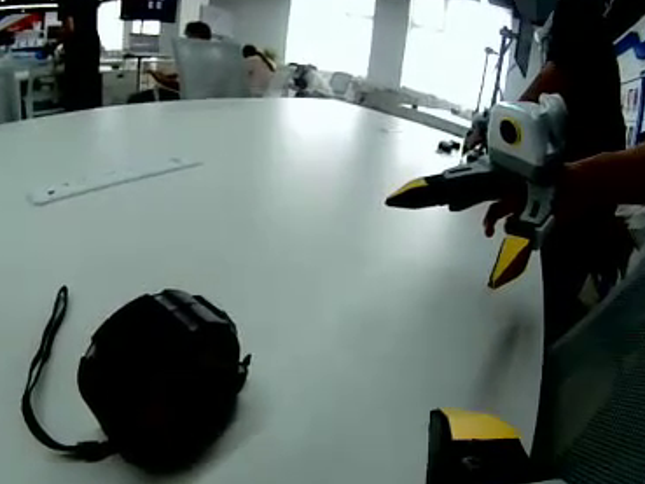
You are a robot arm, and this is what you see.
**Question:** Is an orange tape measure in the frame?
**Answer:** no

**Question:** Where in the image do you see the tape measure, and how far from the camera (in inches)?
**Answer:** x=159, y=376, 6 in

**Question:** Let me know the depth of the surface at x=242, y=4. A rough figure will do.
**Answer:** Roughly 237 in.

